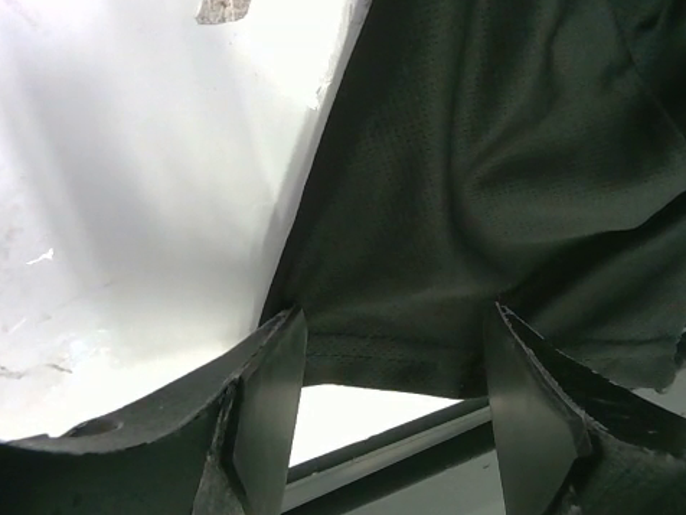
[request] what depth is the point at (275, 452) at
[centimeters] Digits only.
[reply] 11.8
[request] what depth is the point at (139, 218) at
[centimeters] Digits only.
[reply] 12.7
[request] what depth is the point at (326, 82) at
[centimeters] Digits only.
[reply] 12.7
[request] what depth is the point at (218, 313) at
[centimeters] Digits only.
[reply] 14.7
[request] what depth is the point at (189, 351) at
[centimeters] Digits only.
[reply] 14.9
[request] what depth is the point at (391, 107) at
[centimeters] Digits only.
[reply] 12.9
